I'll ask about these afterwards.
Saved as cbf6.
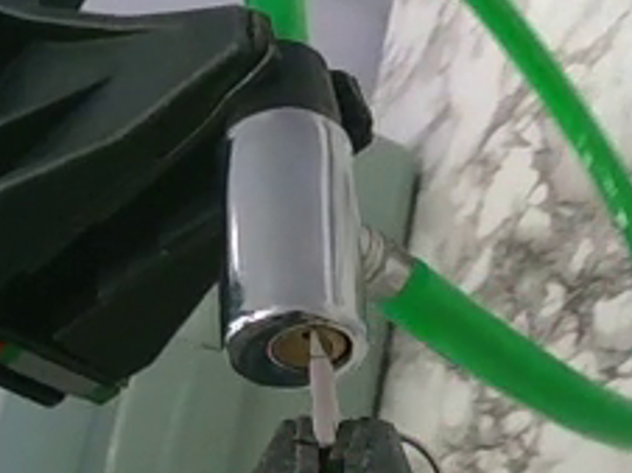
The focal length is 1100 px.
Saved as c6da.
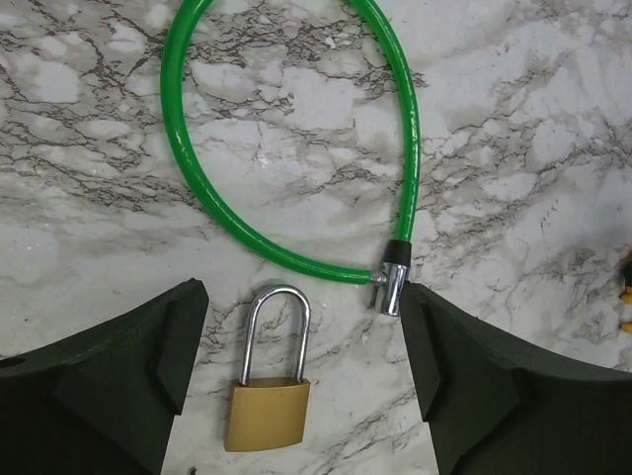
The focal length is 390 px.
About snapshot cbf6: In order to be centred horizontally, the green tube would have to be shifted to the left.
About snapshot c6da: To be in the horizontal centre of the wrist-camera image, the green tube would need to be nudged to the right.
